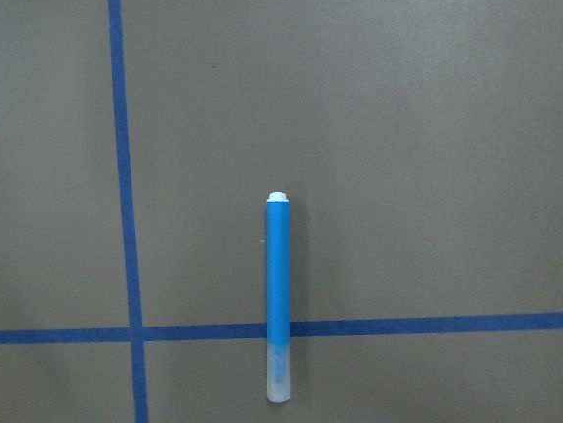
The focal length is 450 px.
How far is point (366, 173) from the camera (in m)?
0.297
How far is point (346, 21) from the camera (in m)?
0.308
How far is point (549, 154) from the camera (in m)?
0.277
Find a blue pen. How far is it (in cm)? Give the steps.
Location: (278, 204)
Opposite edges: (278, 192), (278, 402)
Apparent span = 402 - 192 = 210 px
Physical span: about 13.4 cm
Depth = focal length * physical span / apparent span = 450 * 13.4 / 210 = 28.7 cm
